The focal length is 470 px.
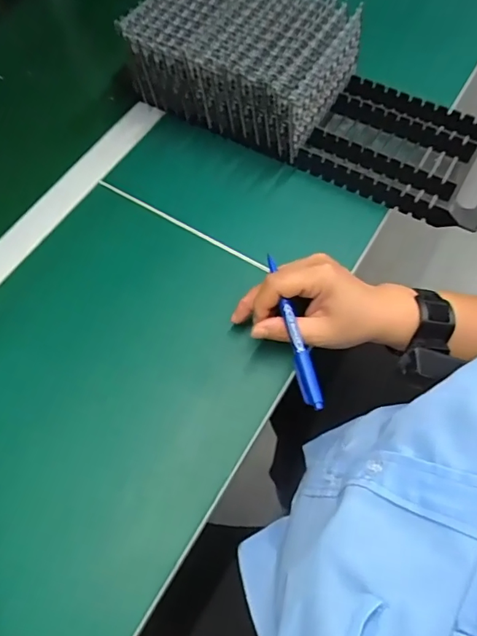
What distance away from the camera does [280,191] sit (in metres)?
0.53

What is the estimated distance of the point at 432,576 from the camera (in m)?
0.23

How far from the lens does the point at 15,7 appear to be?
856mm

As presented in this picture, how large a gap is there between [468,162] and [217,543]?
0.57 m

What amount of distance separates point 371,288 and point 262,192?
0.618 ft

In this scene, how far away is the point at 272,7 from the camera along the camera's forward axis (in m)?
0.50

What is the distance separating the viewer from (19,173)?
658 millimetres

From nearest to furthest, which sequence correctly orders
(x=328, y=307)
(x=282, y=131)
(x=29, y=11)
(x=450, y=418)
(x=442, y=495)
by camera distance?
(x=442, y=495) < (x=450, y=418) < (x=328, y=307) < (x=282, y=131) < (x=29, y=11)

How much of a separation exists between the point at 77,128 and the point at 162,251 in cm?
26.3

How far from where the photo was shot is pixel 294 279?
0.39 metres

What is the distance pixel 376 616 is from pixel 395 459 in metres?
0.10

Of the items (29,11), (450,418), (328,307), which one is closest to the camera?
(450,418)

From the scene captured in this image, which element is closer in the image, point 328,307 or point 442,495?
point 442,495

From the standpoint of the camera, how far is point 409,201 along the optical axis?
47.7 centimetres

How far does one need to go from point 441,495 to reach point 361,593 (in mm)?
67

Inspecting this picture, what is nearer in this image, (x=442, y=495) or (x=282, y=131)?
(x=442, y=495)

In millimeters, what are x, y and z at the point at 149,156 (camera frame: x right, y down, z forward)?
(-99, -180, 517)

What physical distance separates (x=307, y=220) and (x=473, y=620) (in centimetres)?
43.6

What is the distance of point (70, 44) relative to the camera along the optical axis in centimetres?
93.7

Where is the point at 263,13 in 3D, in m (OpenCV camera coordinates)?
(0.027, -0.333, 0.502)

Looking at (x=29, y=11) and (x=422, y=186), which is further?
(x=29, y=11)

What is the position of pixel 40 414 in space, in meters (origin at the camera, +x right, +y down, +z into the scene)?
(-0.217, 0.105, 0.521)

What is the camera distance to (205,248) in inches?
19.73
